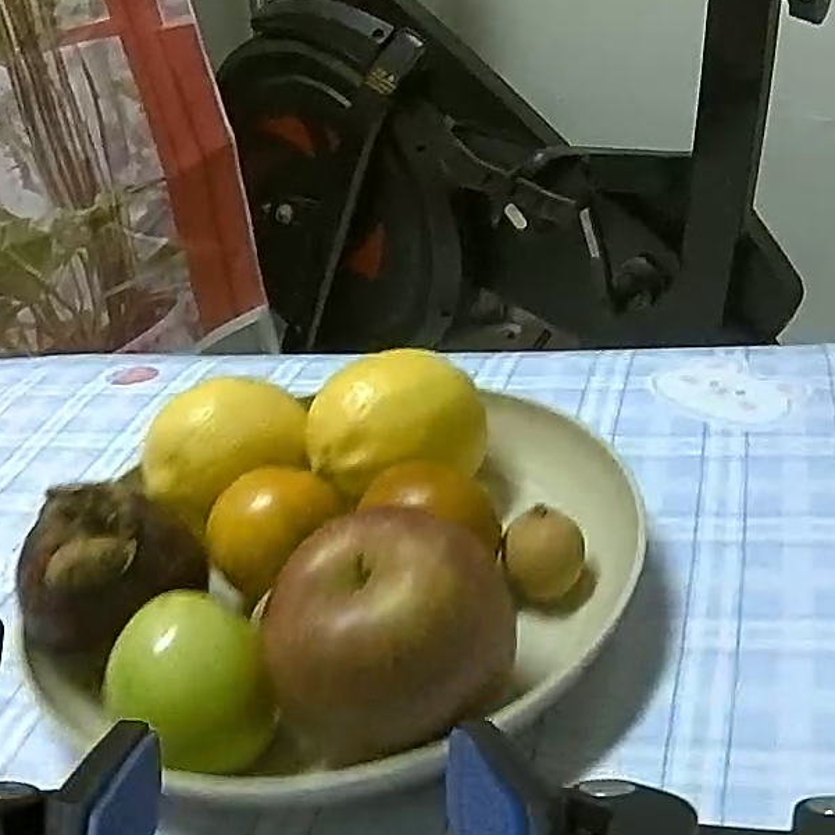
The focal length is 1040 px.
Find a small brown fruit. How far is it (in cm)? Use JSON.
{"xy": [546, 550], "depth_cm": 28.5}
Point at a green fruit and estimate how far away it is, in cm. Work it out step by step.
Position in the image: (192, 682)
Opposite edges: (131, 618), (267, 751)
Apparent span = √((267 - 131)² + (751 - 618)²) = 190 px
Physical span ≈ 4.8 cm
Distance from the camera = focal length · physical span / apparent span = 1040 · 4.8 / 190 = 26.3 cm
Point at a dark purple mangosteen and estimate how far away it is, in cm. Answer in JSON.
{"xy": [92, 563], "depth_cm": 28.0}
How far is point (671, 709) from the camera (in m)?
0.254
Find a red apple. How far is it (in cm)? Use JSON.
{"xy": [386, 634], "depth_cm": 22.8}
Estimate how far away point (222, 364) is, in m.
0.514
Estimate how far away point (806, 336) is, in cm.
114.8
